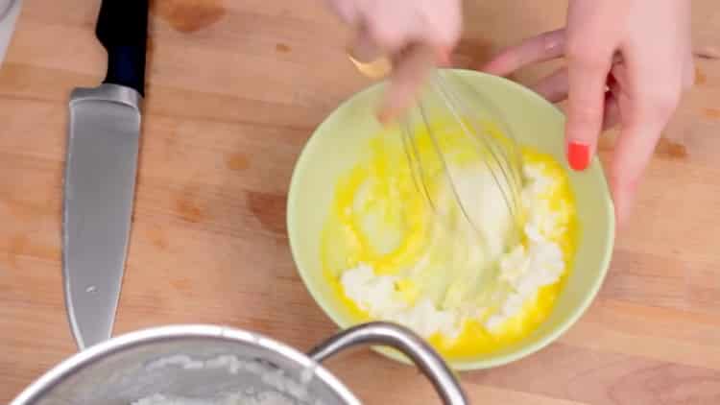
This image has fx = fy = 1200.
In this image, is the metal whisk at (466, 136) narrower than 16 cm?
Yes
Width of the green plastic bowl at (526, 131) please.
18.9 cm
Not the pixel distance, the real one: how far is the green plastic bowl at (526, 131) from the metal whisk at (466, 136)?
4.1 cm
